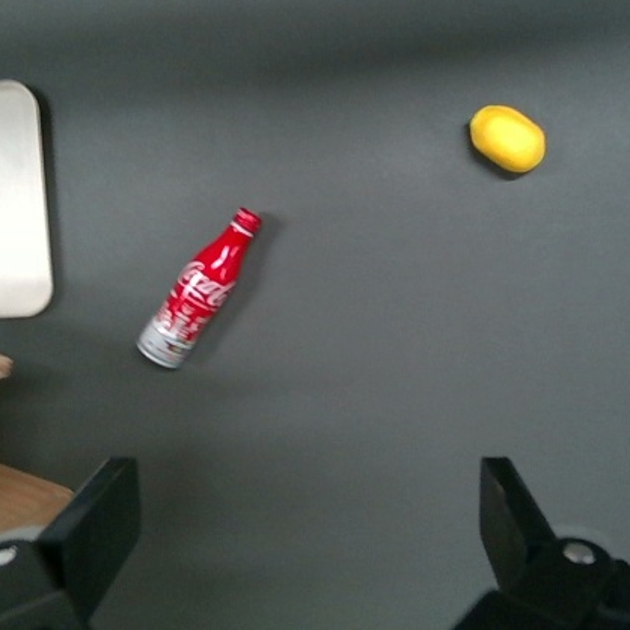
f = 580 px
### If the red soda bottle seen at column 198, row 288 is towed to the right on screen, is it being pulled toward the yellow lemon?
Yes.

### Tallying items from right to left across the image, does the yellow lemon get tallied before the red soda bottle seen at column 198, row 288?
Yes.

